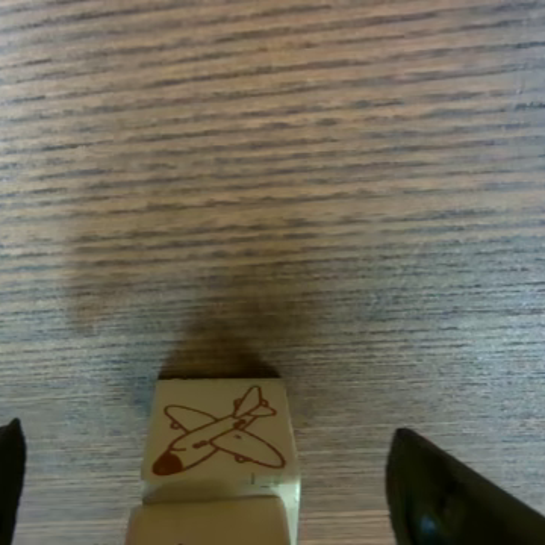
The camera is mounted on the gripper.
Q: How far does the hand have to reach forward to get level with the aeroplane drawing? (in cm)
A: 0.5 cm
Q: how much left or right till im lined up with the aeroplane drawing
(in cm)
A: right 0.2 cm
